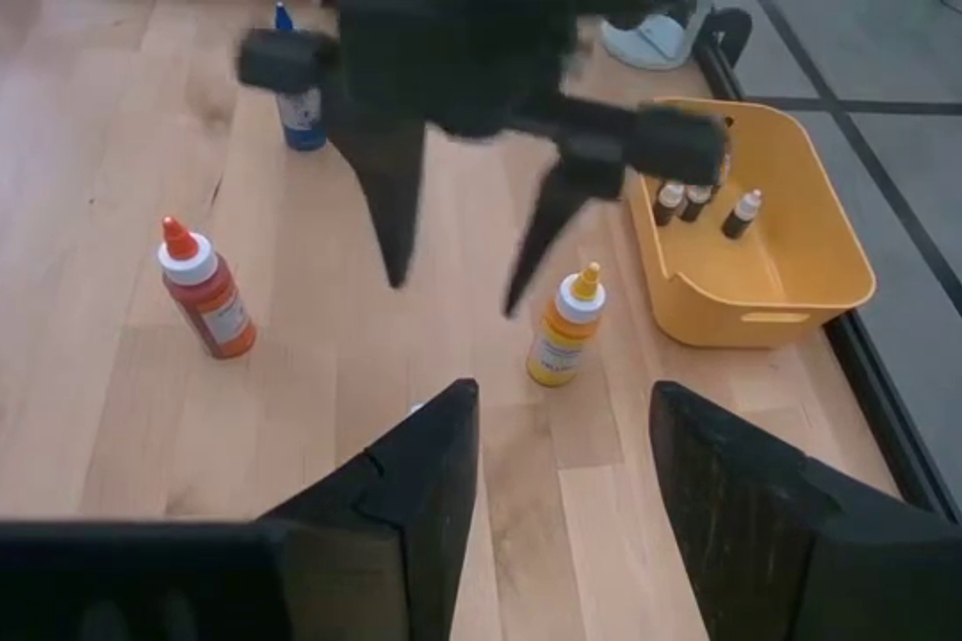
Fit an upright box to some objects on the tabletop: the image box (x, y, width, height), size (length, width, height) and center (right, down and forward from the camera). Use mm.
- red glue bottle: [157, 217, 100, 141], [33, 28, 105], [-159, -9, 355] mm

